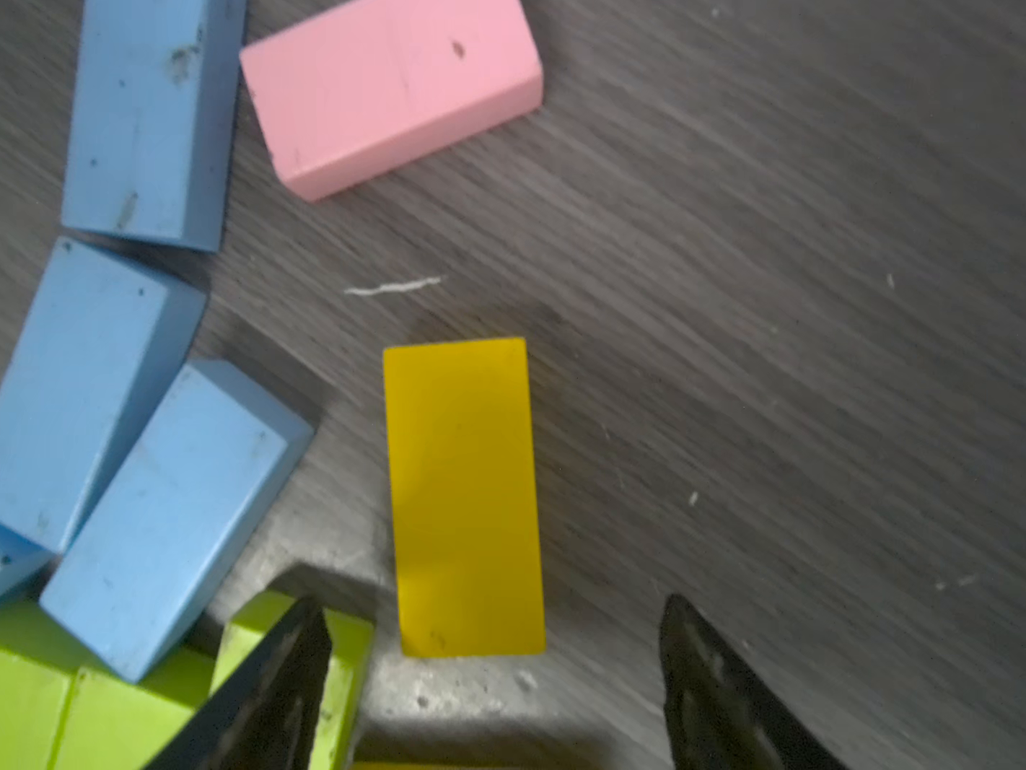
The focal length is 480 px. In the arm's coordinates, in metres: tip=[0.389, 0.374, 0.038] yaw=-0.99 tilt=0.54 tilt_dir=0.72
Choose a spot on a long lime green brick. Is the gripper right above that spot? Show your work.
Long lime green brick: at (353, 633)
Going straight down, the gripper lands at: (506, 616)
Gap right in the picture ≈ -0.035 m
Gap up in the picture ≈ -0.009 m
Picture right, in the arm's axes = (cos(yaw), sin(yaw)) = (cos(-0.99), sin(-0.99)) = (0.549, -0.836)
Picture up, in the arm's axes = (-sin(yaw), cos(yaw)) = (0.836, 0.549)
Move = gap right × picture right + gap up × picture up = -0.035 × (0.549, -0.836) + (-0.009) × (0.836, 0.549) = (-0.027, 0.024) m
Target = tip + move = (0.389, 0.374) + (-0.027, 0.024) = (0.362, 0.398) m
Length of the move = √((-0.027)² + 0.024²) = 0.036 m
Lined up (within 0.02 m)? 0.036 ≥ 0.02, so no
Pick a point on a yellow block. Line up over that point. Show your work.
Yellow block: at (459, 431)
Going straight down, the gripper lands at: (506, 616)
Gap right in the picture ≈ -0.009 m
Gap up in the picture ≈ 0.034 m
Picture right, in the arm's axes = (cos(yaw), sin(yaw)) = (cos(-0.99), sin(-0.99)) = (0.549, -0.836)
Picture up, in the arm's axes = (-sin(yaw), cos(yaw)) = (0.836, 0.549)
Move = gap right × picture right + gap up × picture up = -0.009 × (0.549, -0.836) + 0.034 × (0.836, 0.549) = (0.023, 0.026) m
Target = tip + move = (0.389, 0.374) + (0.023, 0.026) = (0.412, 0.400) m
Length of the move = √(0.023² + 0.026²) = 0.035 m
Already lined up (within 0.02 m)? 0.035 ≥ 0.02, so no
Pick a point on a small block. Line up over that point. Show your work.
Small block: at (411, 68)
Going straight down, the gripper lands at: (506, 616)
Gap right in the picture ≈ -0.020 m
Gap up in the picture ≈ 0.104 m
Picture right, in the arm's axes = (cos(yaw), sin(yaw)) = (cos(-0.99), sin(-0.99)) = (0.549, -0.836)
Picture up, in the arm's axes = (-sin(yaw), cos(yaw)) = (0.836, 0.549)
Move = gap right × picture right + gap up × picture up = -0.020 × (0.549, -0.836) + 0.104 × (0.836, 0.549) = (0.076, 0.074) m
Target = tip + move = (0.389, 0.374) + (0.076, 0.074) = (0.465, 0.448) m
Length of the move = √(0.076² + 0.074²) = 0.106 m
Already lined up (within 0.02 m)? 0.106 ≥ 0.02, so no
